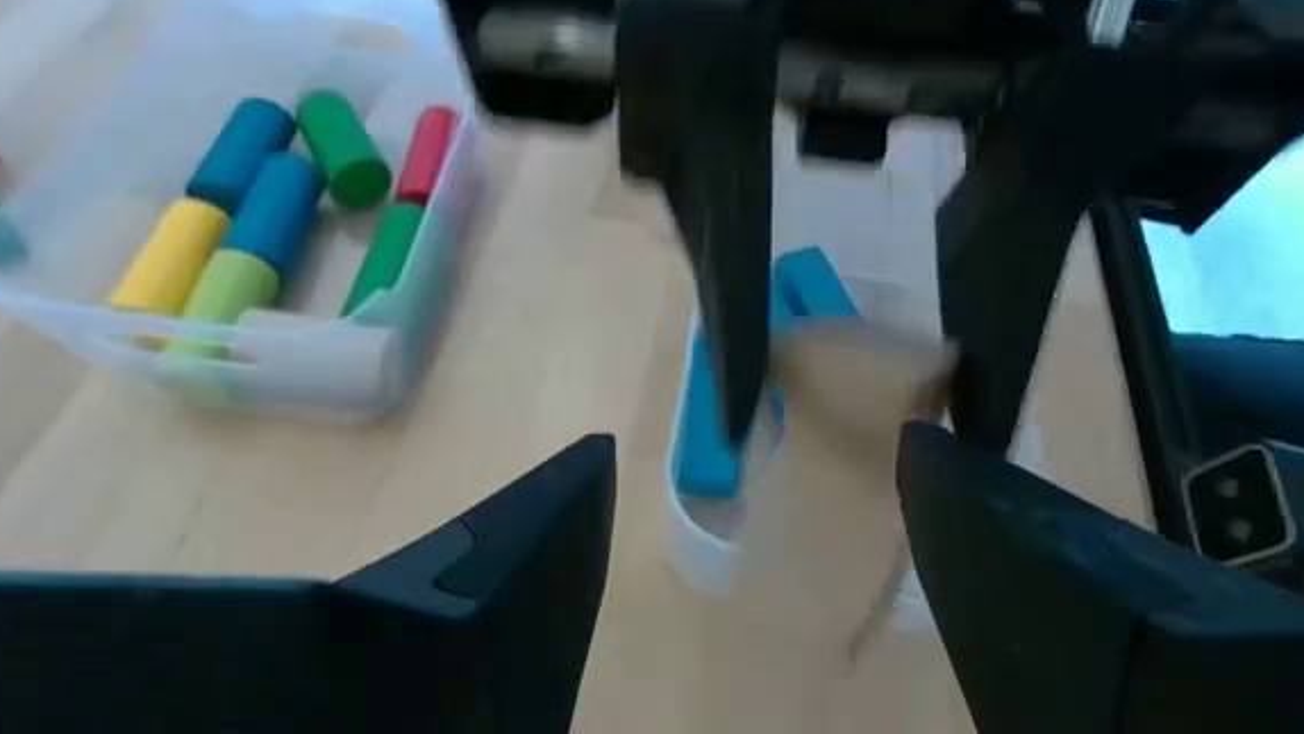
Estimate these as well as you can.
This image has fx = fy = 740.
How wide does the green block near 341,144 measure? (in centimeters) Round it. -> My estimate is 3cm.
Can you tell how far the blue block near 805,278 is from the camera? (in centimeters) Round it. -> It's 36cm away.
